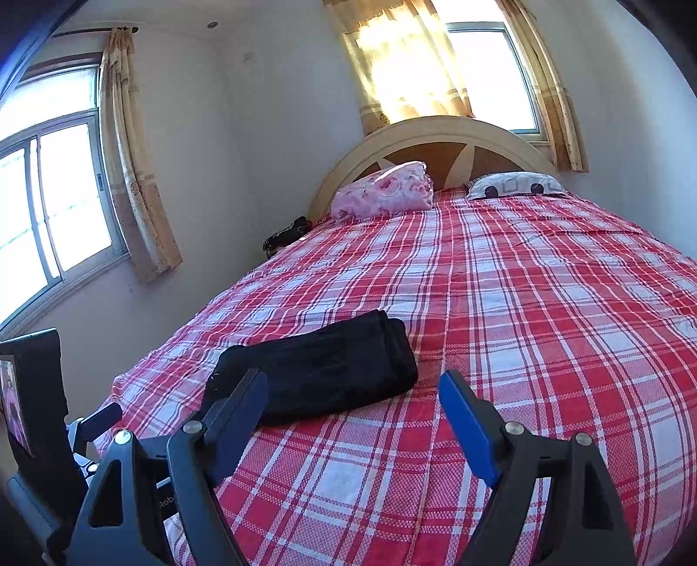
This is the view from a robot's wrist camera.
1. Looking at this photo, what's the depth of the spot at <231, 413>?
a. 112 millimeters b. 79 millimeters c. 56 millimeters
b
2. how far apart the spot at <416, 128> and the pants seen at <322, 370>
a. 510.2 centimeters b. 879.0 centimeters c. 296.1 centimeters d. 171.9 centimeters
d
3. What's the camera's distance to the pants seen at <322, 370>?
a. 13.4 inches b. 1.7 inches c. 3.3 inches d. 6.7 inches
a
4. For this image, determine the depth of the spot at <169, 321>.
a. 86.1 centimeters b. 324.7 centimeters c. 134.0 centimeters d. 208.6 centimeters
c
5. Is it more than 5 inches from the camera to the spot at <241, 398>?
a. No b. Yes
a
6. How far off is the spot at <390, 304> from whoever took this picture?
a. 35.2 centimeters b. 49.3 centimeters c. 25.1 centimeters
b
